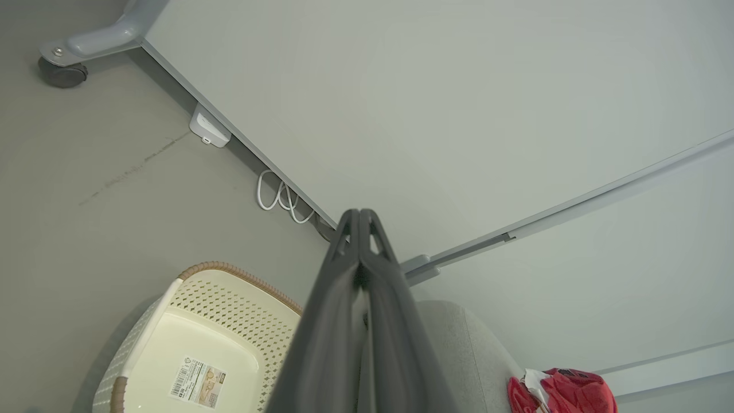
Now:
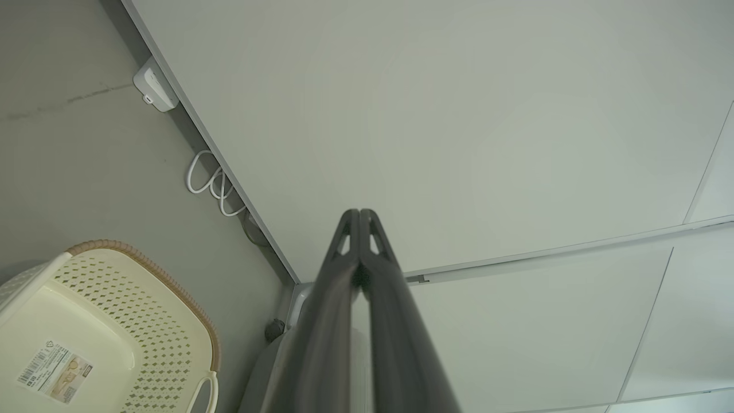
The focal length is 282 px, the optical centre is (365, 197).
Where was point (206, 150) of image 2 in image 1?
[266, 170]
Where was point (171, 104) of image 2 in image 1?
[225, 138]
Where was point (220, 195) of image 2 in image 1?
[289, 206]
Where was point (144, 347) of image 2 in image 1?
[263, 350]
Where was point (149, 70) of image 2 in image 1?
[199, 115]
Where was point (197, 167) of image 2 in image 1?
[263, 186]
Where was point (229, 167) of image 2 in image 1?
[289, 179]
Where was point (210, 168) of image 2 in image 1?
[274, 185]
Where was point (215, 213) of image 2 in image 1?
[289, 223]
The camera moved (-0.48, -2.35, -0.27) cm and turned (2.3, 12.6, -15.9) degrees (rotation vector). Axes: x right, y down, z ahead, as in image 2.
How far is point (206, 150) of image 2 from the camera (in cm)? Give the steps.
Same point in image 1: (266, 170)
Lens distortion: small
Without the rotation = (266, 170) rotated by (-2.3, -12.6, 15.9) degrees = (202, 141)
Shift in y = 141 - 150 = -9 px, too small to triangulate
Depth ≈ 75.4 cm
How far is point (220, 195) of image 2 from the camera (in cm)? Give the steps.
Same point in image 1: (289, 206)
Lens distortion: small
Without the rotation = (289, 206) rotated by (-2.3, -12.6, 15.9) degrees = (217, 186)
Shift in y = 186 - 195 = -9 px, too small to triangulate
Depth ≈ 77.3 cm
